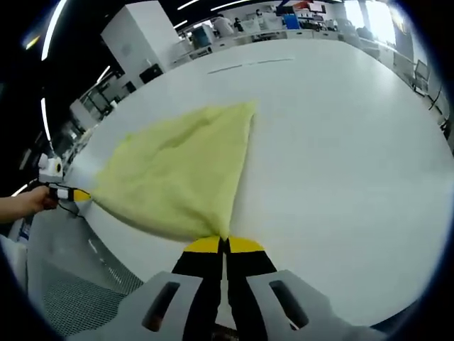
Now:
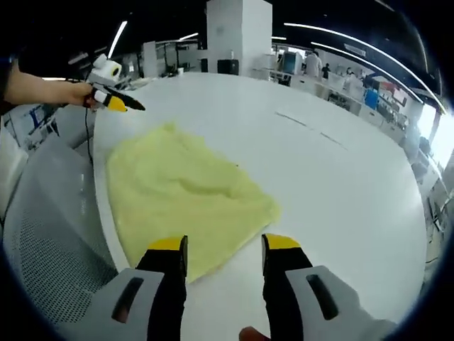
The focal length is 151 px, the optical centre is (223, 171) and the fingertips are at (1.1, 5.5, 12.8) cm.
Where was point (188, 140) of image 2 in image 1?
[151, 128]
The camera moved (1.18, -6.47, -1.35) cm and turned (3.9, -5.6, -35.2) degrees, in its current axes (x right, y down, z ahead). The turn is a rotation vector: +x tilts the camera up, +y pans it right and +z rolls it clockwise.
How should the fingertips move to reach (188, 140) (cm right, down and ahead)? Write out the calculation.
Same point in image 1: (151, 128)
Lens distortion: too large to triangulate
Estimated depth: about 33.2 cm
Right of the camera: about -8.1 cm
Down from the camera: about -7.0 cm
From the fingertips = (right, down, depth) - fingertips = (-8.1, -7.0, 33.2) - (1.1, 5.5, 12.8) = (-9.2, -12.5, 20.4) cm
Would closing now pinch that exact spot? no
